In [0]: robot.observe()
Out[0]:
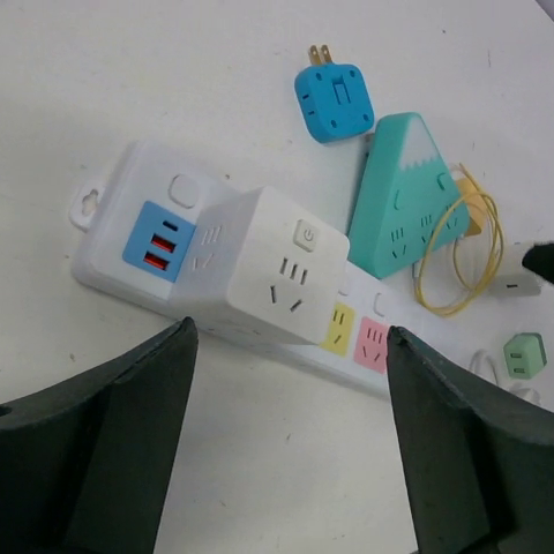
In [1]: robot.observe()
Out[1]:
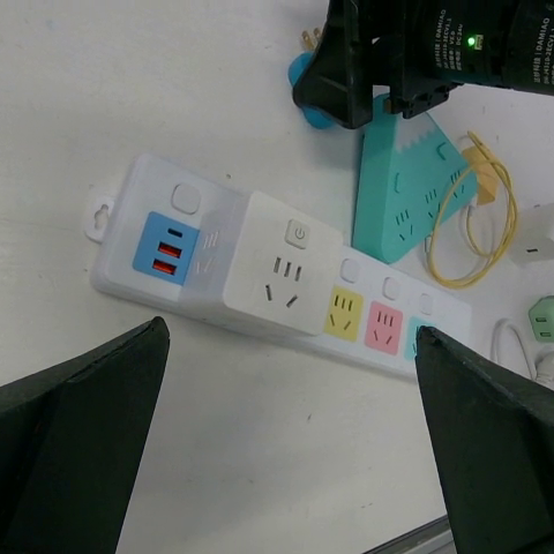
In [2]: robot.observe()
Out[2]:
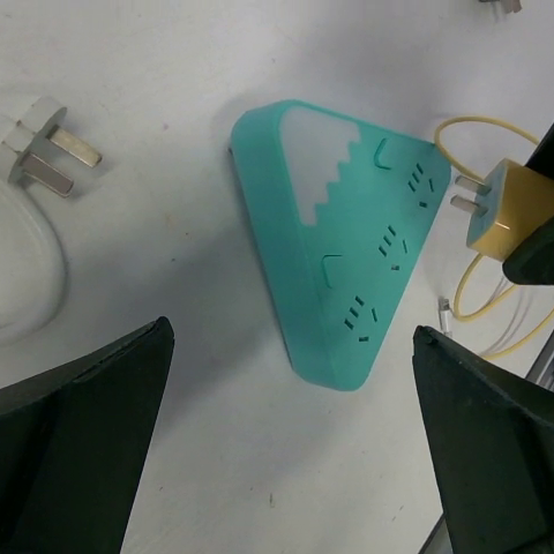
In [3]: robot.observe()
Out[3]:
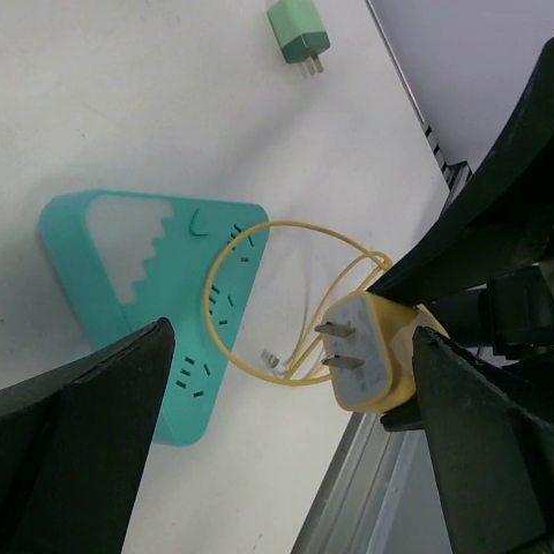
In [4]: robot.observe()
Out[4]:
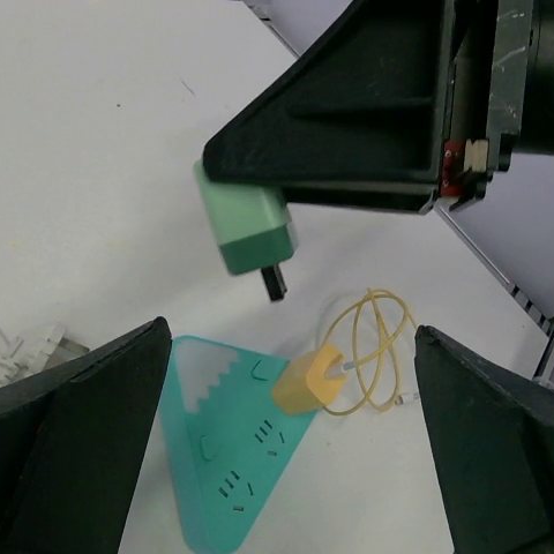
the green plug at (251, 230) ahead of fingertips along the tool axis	0.040 m
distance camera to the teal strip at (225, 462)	0.281 m
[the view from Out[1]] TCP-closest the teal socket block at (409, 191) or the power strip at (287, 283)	the power strip
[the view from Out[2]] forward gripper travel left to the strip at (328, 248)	0.056 m
